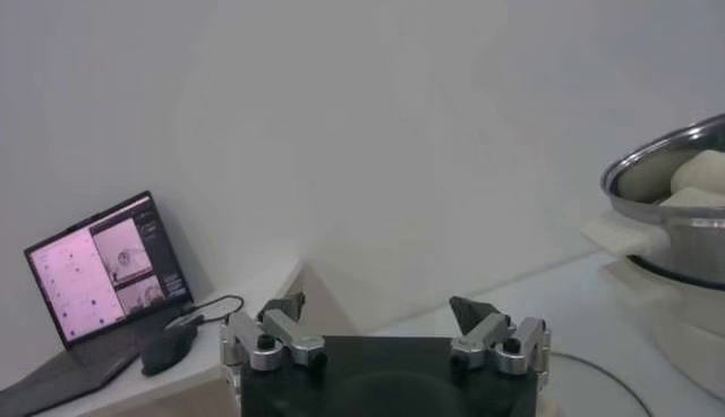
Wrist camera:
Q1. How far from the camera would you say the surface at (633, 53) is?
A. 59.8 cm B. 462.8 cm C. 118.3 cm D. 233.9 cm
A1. A.

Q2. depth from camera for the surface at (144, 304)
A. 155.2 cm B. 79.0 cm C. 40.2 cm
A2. B.

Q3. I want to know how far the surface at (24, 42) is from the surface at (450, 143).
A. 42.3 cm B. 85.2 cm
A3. B.

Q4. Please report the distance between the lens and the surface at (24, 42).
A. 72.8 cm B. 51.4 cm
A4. A.

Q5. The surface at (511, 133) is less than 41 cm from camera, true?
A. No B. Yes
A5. A.

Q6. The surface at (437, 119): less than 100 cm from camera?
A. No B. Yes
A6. B.

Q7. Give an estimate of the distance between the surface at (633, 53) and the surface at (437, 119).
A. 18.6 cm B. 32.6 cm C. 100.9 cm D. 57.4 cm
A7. B.

